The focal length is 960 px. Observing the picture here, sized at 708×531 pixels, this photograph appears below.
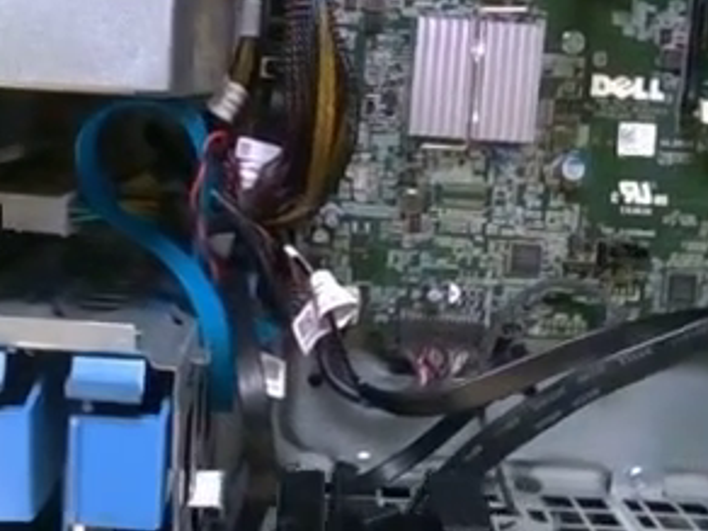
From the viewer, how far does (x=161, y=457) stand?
0.700 feet

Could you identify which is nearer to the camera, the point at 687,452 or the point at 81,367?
the point at 81,367

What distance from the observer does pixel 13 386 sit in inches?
8.36

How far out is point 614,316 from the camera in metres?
0.35

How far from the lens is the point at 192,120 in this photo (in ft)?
0.81

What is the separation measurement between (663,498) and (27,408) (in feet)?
0.85

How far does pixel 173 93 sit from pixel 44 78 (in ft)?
0.09

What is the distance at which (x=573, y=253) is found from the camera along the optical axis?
349 mm

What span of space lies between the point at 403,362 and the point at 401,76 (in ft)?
0.33

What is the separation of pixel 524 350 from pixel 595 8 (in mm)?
123

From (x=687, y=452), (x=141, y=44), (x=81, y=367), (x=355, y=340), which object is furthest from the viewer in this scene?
(x=687, y=452)

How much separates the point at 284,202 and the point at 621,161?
0.13 metres

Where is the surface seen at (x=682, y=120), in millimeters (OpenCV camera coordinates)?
(115, -52, 342)

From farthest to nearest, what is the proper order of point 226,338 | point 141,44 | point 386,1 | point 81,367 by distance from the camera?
1. point 386,1
2. point 226,338
3. point 81,367
4. point 141,44

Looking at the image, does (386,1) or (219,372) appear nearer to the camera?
(219,372)

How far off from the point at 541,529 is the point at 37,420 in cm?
19.4

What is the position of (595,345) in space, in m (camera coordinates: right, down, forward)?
(0.086, 0.028, 0.352)

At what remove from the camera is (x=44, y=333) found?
207 mm

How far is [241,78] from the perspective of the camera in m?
0.33

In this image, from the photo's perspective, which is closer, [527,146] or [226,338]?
[226,338]

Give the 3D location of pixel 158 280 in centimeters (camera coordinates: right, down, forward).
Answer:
(-5.5, 0.4, 26.7)

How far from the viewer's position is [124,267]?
0.27m

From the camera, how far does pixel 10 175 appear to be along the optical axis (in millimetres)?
255
